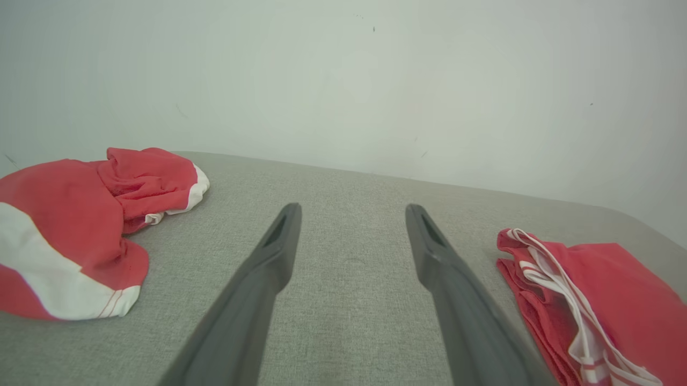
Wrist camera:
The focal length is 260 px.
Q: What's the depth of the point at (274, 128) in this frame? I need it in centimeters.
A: 62.0 cm
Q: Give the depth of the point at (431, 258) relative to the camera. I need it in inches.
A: 3.2 in
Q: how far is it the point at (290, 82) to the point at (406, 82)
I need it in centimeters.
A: 25.9 cm
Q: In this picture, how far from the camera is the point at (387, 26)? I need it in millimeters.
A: 532 mm
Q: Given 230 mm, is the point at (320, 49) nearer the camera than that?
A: Nope
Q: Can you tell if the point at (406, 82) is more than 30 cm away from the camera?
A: Yep
